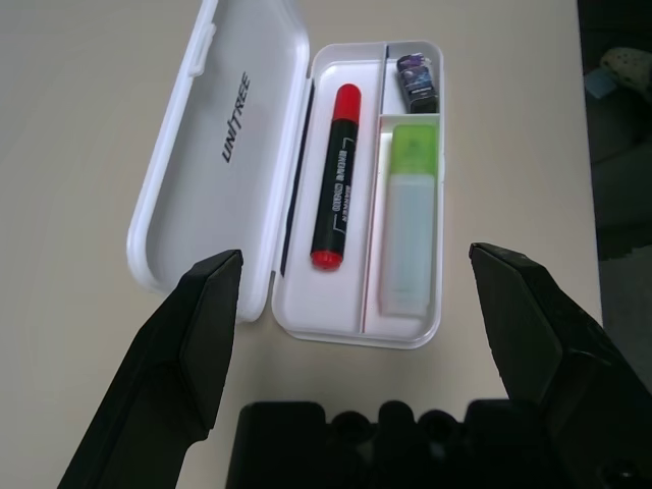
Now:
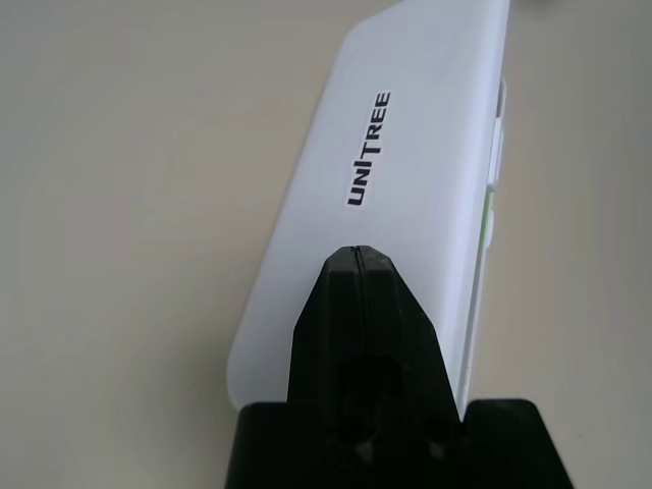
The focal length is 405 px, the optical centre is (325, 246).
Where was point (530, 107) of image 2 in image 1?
[464, 68]
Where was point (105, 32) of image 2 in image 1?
[113, 77]
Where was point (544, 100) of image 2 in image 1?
[475, 60]
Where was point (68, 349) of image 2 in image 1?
[136, 319]
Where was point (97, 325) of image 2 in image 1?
[153, 297]
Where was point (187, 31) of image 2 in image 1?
[178, 62]
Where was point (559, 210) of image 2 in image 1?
[497, 145]
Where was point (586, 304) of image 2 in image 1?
[526, 212]
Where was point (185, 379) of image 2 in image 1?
hidden
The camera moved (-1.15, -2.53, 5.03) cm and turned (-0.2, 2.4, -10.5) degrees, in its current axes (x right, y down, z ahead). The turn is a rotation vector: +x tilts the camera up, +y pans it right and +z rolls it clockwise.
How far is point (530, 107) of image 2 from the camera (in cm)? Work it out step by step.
Same point in image 1: (464, 68)
Lens distortion: small
Without the rotation = (464, 68) rotated by (0.2, -2.4, 10.5) degrees = (475, 95)
Shift in x = 475 - 530 = -55 px
Pixels from centre = 475 - 325 = 150 px
Depth = (focal length · move right - pixels from centre · move ahead) / shift = (405 · (-1.15) - 150 · 5.03) / (-55) = (-465.75 - 754.5) / (-55) = -1220.25 / (-55) = 22.2 cm
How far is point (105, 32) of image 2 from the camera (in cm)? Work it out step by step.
Same point in image 1: (113, 77)
Lens distortion: small
Without the rotation = (113, 77) rotated by (0.2, -2.4, 10.5) degrees = (126, 33)
Shift in x = 126 - 105 = 21 px
Pixels from centre = 126 - 325 = -199 px
Depth = (focal length · move right - pixels from centre · move ahead) / shift = (405 · (-1.15) - (-199) · 5.03) / 21 = (-465.75 - (-1000.97)) / 21 = 535.22 / 21 = 25.5 cm
